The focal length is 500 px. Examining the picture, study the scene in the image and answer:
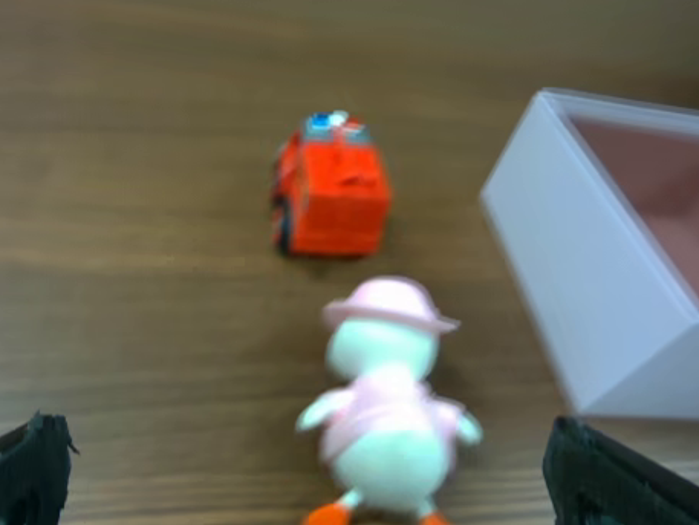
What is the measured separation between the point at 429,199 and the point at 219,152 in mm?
165

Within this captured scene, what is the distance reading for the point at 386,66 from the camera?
538 millimetres

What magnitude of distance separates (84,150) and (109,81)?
99 mm

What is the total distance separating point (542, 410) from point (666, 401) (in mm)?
64

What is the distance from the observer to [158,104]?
39.5cm

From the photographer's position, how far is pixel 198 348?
0.832 feet

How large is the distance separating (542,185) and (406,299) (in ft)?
0.492

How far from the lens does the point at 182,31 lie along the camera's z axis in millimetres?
492

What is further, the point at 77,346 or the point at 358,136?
the point at 358,136

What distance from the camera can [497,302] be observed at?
0.331 metres

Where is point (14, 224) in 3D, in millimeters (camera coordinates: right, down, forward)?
(-199, -23, 279)

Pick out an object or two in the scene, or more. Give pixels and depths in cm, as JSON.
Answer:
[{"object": "duck", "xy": [389, 410], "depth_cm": 20.4}]

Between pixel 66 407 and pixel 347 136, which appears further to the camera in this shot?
pixel 347 136

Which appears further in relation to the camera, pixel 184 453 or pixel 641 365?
pixel 641 365

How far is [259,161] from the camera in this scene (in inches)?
14.74

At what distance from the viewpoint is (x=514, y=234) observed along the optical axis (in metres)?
0.360

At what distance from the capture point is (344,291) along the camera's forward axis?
12.04 inches

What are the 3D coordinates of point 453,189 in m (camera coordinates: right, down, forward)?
(0.083, -0.059, 0.409)
